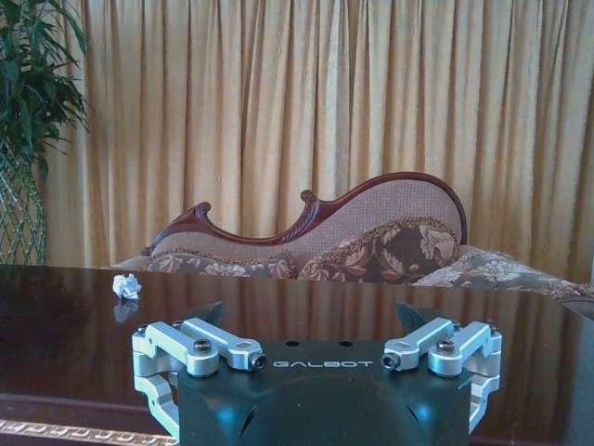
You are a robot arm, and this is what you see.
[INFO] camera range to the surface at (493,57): 2.27m
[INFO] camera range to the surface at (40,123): 1.92m
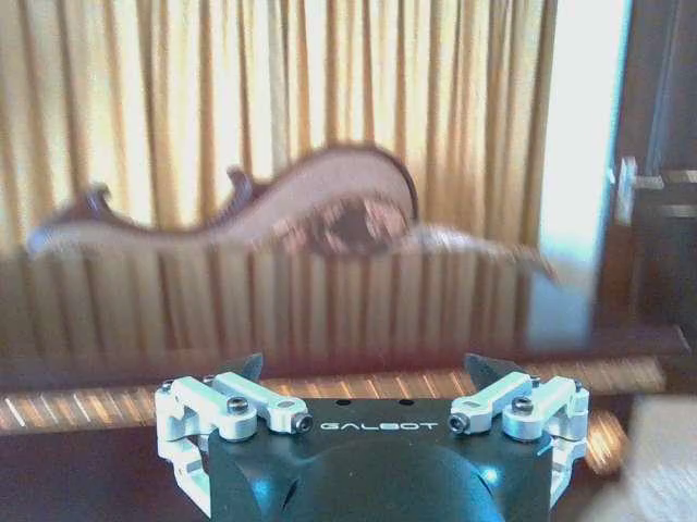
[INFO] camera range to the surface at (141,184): 2.26m
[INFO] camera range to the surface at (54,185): 2.23m
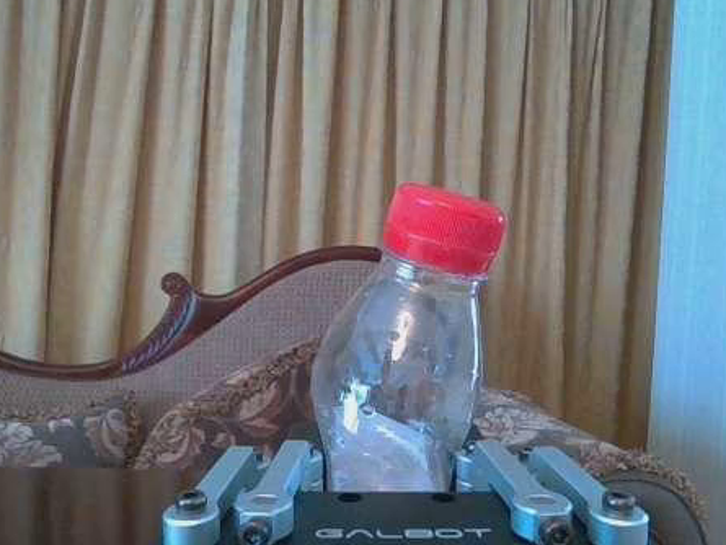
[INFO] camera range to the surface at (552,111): 2.51m
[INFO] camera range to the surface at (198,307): 1.75m
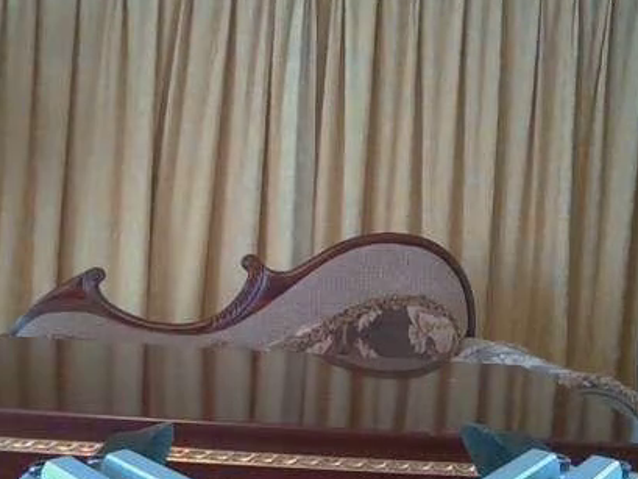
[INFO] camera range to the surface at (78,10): 2.72m
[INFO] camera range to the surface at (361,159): 2.78m
